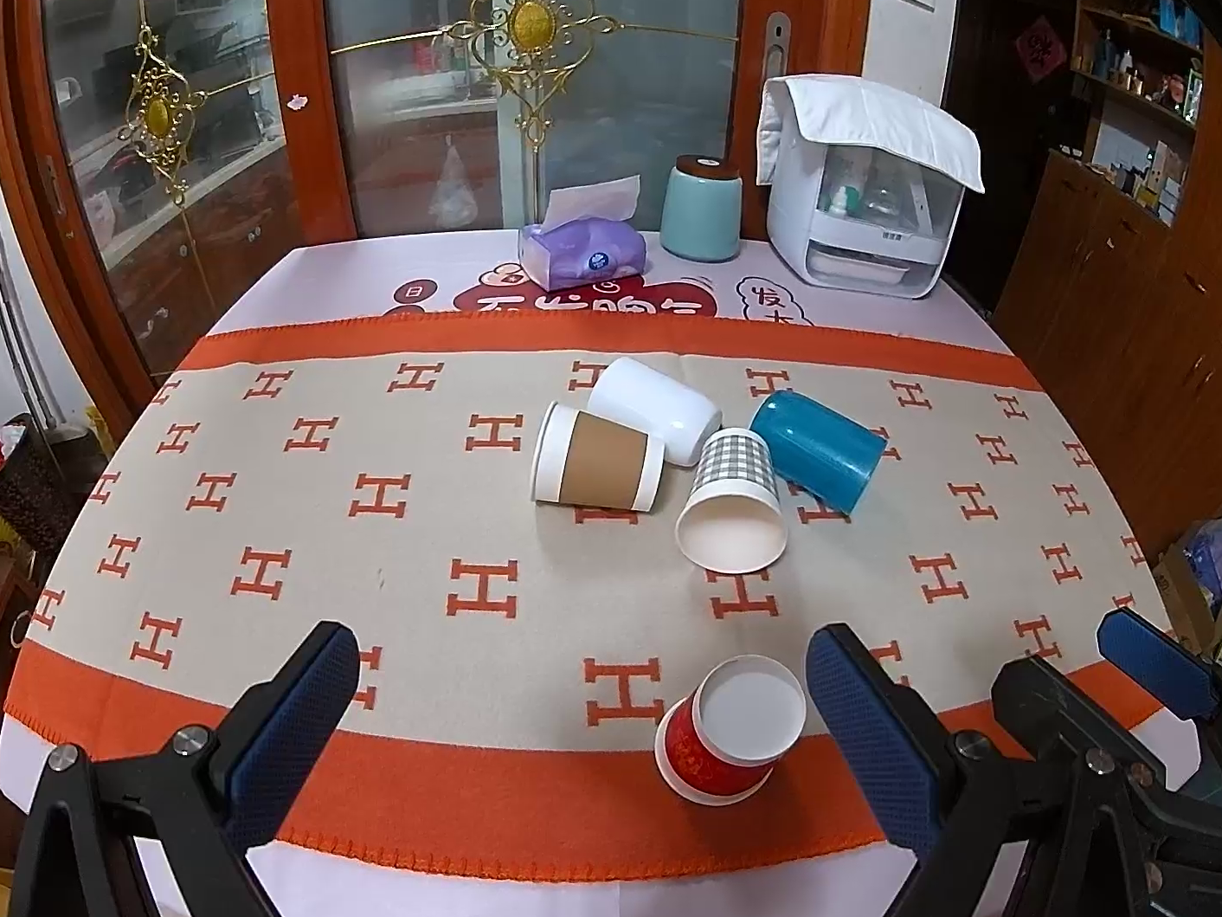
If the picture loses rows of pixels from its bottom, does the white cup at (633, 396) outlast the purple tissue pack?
No
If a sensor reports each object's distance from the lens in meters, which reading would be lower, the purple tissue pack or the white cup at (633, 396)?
The white cup
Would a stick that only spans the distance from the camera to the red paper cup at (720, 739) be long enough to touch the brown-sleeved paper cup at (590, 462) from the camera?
No
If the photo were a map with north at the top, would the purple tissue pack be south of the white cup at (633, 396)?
No
